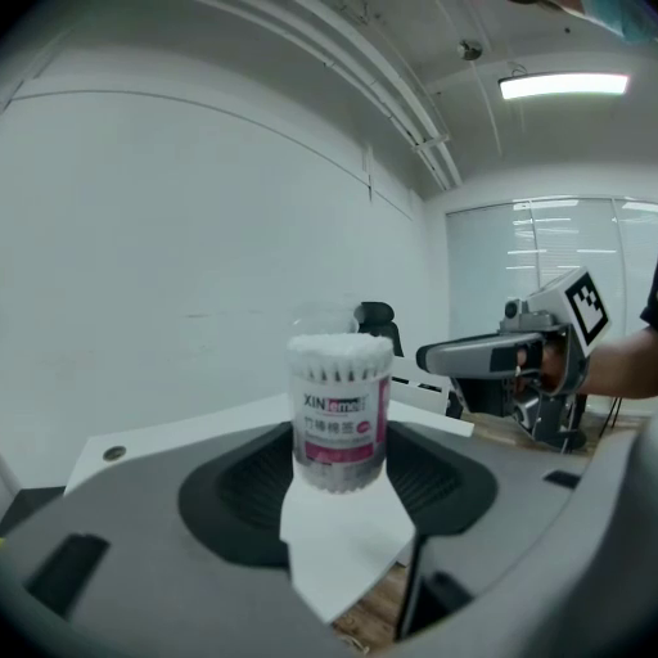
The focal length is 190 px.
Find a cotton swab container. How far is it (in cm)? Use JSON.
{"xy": [341, 424], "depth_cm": 7.9}
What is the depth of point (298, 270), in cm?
100.7
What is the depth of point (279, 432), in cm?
8.3
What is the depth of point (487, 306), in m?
2.04
